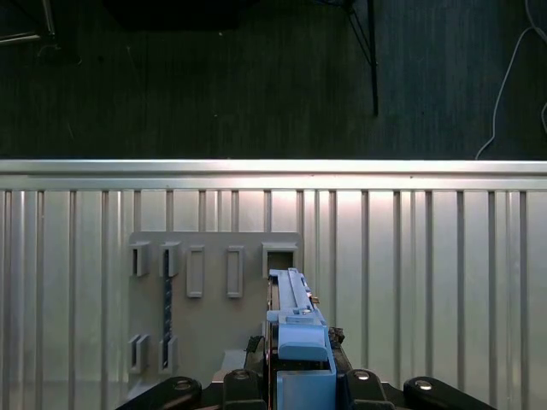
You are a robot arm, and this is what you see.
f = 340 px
The spot at (x=347, y=280) lies at roughly 411 millimetres from the camera.
The camera is separated from the spot at (x=530, y=67) by 1277 millimetres.
Of the spot at (x=439, y=301) and the spot at (x=514, y=42), the camera is closer to the spot at (x=439, y=301).
The distance from the spot at (x=514, y=42) to the spot at (x=530, y=67) is 115 millimetres.
Measured from the camera, the spot at (x=357, y=81) is 1255 millimetres away.
In camera coordinates, the spot at (x=244, y=298) has a depth of 397 millimetres.
Seen from the camera, the spot at (x=410, y=272) lies at a depth of 412 millimetres.
Measured in 3D, the distance from the spot at (x=439, y=301) to the spot at (x=357, y=81) is 1035 millimetres.
